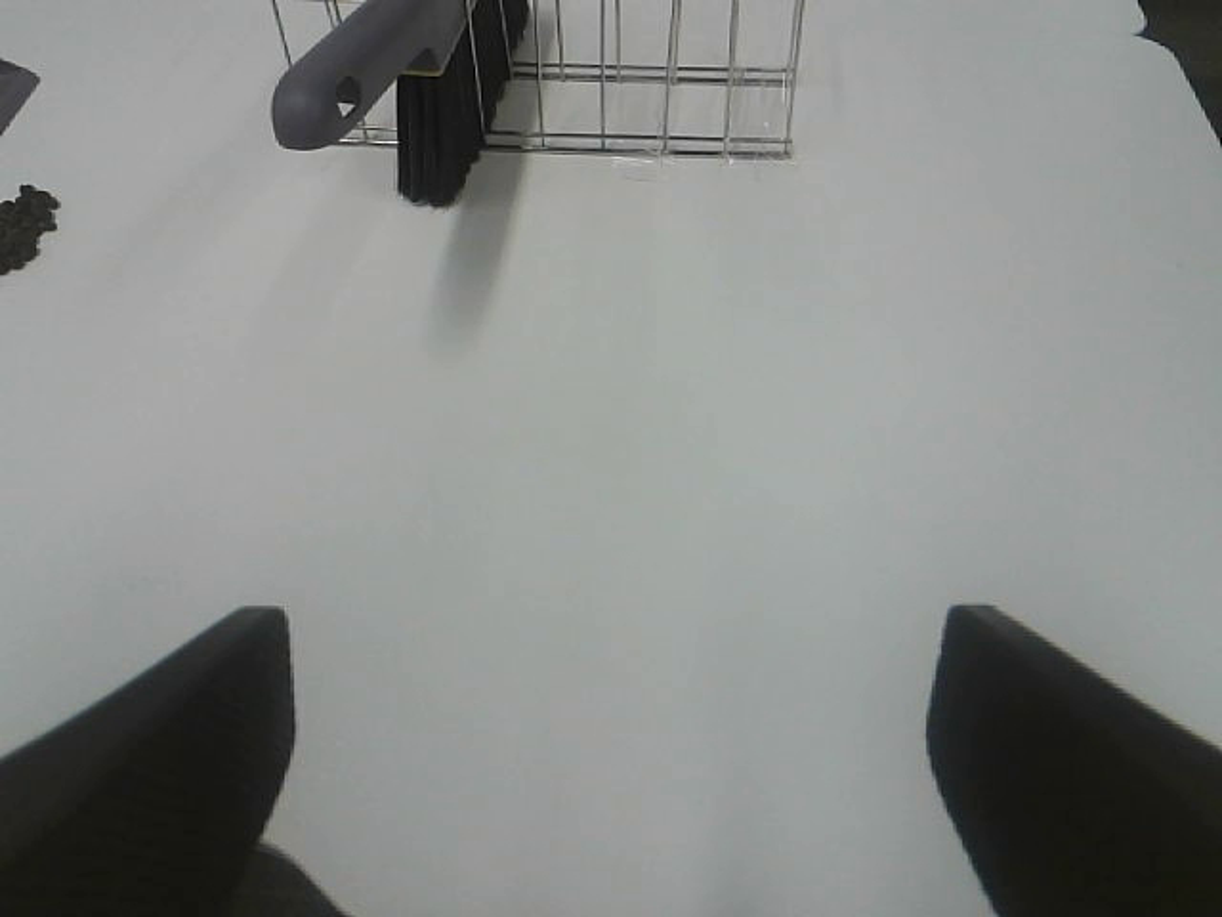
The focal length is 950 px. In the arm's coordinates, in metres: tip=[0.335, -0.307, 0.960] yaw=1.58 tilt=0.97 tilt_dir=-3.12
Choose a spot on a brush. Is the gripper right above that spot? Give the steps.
Brush: pixel (363, 69)
Where the gripper would land: below the picture
Offset right in the picture: about -0.100 m
Offset up in the picture: about 0.308 m
Picture right, in the arm's axes = (cos(yaw), sin(yaw)) = (cos(1.58), sin(1.58)) = (-0.009, 1.000)
Picture up, in the arm's axes = (-sin(yaw), cos(yaw)) = (-1.000, -0.009)
Move = offset right * picture right + offset up * picture up = -0.100 * (-0.009, 1.000) + 0.308 * (-1.000, -0.009) = (-0.307, -0.103) m
Target = tip + move = (0.335, -0.307) + (-0.307, -0.103) = (0.028, -0.410) m
Distance to move = sqrt((-0.307)^2 + (-0.103)^2) = 0.324 m
Lined up (within 0.02 m)? 0.324 >= 0.02, so no
